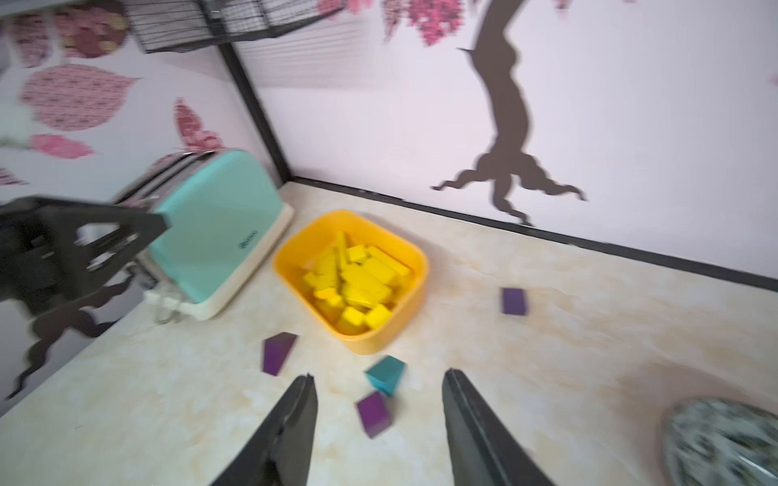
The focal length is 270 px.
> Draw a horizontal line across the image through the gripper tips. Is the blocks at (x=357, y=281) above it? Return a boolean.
true
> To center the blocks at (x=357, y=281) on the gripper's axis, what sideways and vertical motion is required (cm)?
4 left, 17 down
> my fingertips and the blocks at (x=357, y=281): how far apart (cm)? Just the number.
33
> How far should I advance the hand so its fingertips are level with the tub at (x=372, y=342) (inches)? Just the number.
7
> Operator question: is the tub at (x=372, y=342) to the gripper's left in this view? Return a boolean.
true
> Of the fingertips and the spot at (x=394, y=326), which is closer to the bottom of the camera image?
the fingertips
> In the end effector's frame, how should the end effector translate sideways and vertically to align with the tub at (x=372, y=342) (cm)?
1 left, 17 down
